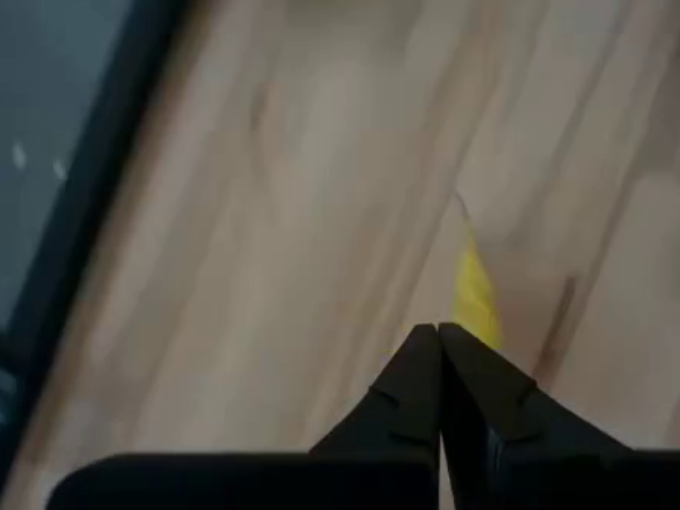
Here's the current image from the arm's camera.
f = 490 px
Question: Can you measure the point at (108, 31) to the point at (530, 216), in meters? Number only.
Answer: 0.256

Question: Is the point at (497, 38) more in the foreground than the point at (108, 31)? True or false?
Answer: True.

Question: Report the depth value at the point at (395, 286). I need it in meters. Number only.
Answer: 0.224

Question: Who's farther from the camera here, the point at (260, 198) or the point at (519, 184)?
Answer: point at (260, 198)

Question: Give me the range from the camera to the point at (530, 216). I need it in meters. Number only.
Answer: 0.206

